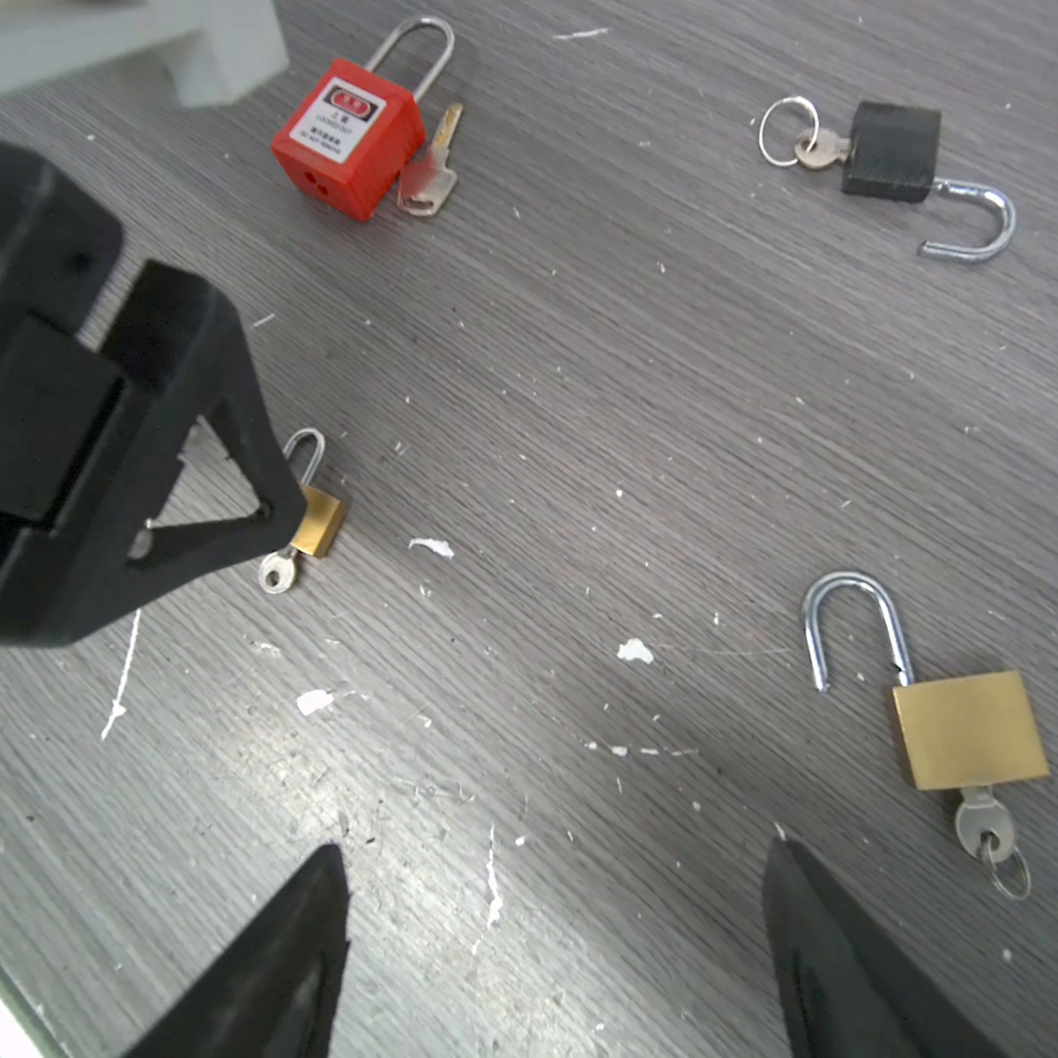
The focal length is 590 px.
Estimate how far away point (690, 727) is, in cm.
18.2
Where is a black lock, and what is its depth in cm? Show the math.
Location: (895, 134)
Endpoints: (885, 198), (897, 105)
Size in the image = √((897 − 885)² + (198 − 105)²) = 94 px
Physical size ≈ 3.3 cm
Distance from the camera = focal length × physical size / size in the image = 590 × 3.3 / 94 = 20.7 cm
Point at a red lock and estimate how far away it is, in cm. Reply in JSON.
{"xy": [354, 134], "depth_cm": 22.5}
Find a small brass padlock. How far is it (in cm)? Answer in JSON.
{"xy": [965, 721], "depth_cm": 16.7}
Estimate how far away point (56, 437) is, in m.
0.092
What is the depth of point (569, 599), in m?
0.195
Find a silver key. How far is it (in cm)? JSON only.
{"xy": [425, 182], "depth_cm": 23.9}
